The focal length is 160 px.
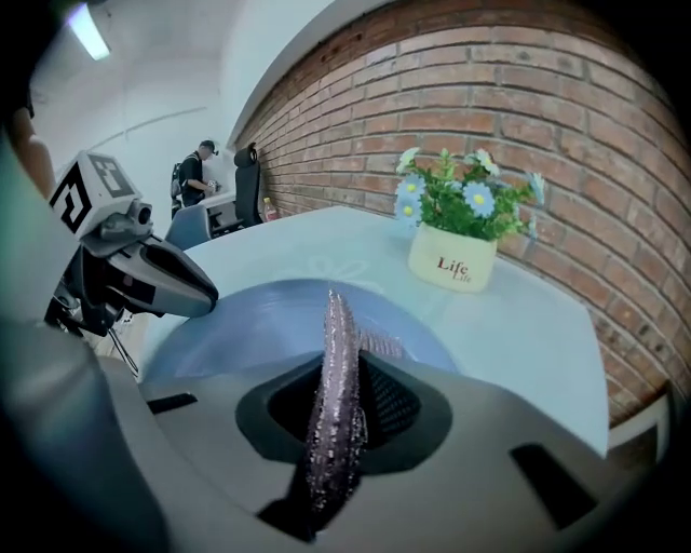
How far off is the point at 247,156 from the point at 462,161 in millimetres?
1339

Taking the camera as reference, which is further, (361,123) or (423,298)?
(361,123)

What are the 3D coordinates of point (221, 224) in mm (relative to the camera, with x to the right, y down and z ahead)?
(-1301, -503, 1410)

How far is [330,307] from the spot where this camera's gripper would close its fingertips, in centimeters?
3.0

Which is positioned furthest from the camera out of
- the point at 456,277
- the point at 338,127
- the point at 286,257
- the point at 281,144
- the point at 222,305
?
the point at 281,144

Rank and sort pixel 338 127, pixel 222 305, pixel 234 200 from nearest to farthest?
pixel 222 305, pixel 338 127, pixel 234 200

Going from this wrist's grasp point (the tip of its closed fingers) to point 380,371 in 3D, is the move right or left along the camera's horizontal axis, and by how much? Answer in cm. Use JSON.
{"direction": "right", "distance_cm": 2.4}

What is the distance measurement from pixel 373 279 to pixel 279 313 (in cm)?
13.1

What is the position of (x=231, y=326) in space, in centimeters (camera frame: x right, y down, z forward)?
(-11.6, 5.4, 13.9)

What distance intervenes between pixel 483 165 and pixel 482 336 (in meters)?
0.187

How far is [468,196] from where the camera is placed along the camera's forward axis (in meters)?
0.123

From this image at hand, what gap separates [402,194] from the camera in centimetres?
17.2

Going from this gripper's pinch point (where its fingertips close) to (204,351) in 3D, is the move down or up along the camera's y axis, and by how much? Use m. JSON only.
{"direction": "down", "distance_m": 0.019}

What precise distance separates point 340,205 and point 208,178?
8.443 feet

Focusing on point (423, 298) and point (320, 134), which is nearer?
point (423, 298)

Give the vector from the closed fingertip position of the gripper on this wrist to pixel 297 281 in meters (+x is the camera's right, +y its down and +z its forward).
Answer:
(-0.047, -0.044, 0.064)

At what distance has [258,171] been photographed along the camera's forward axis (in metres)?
0.954

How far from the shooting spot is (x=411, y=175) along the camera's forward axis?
16.4cm

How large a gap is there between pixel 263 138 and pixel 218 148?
1633 millimetres

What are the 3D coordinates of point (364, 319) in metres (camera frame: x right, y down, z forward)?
(0.015, 0.043, 0.150)

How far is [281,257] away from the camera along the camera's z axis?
0.283 m

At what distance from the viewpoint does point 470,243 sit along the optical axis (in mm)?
168

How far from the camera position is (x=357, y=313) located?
0.154 meters

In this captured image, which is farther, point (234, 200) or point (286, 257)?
point (234, 200)

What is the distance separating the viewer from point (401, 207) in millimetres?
170

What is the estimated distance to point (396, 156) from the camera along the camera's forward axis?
380mm

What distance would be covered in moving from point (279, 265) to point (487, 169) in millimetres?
316
